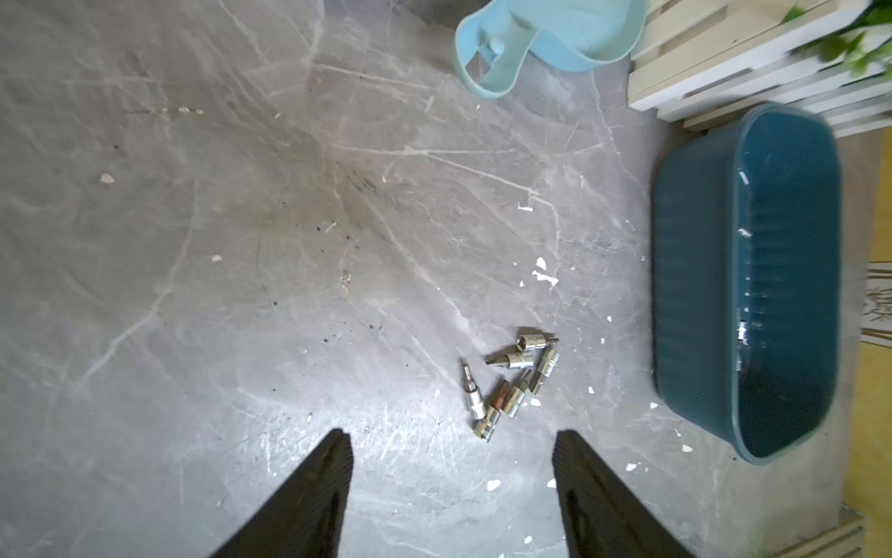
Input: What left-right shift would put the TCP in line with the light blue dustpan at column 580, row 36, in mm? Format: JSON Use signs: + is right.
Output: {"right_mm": 98}
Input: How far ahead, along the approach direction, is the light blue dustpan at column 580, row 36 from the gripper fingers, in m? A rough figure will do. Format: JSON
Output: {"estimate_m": 0.22}
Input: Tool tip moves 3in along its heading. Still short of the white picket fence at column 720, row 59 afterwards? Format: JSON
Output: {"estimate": true}
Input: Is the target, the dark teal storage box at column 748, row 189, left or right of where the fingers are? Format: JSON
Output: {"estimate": "right"}
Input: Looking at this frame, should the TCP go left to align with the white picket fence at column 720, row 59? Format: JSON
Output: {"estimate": false}
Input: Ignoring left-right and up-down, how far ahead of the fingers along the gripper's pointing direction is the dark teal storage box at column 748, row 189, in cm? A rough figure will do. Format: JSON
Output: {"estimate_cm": 25}
